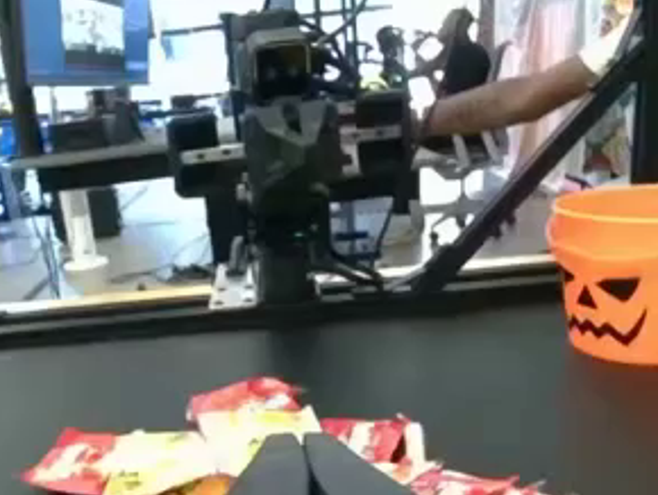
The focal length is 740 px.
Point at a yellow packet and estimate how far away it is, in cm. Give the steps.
Location: (155, 462)
Endpoints: (106, 479), (202, 443)
Apparent size = √((202 − 106)² + (479 − 443)²) = 103 px
True size ≈ 6.4 cm
Depth = focal length × true size / apparent size = 740 × 6.4 / 103 = 46.0 cm
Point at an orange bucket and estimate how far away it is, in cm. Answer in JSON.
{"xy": [650, 241], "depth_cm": 53.5}
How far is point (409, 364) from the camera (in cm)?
60.4
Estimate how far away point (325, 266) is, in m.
0.774
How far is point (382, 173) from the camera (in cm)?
60.8
